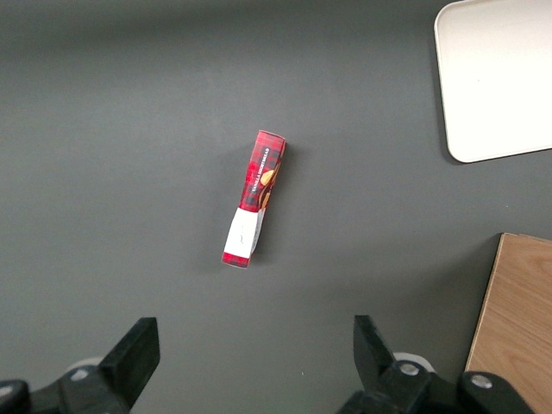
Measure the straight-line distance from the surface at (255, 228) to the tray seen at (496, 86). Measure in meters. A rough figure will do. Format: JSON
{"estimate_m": 0.48}
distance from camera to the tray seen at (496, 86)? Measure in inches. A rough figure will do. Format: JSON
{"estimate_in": 23}
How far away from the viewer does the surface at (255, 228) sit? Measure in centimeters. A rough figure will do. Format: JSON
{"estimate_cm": 52}
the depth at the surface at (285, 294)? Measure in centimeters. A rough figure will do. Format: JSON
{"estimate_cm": 63}
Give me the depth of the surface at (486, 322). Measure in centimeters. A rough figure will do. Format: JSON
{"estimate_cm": 60}
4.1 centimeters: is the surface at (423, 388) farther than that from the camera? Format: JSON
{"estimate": true}
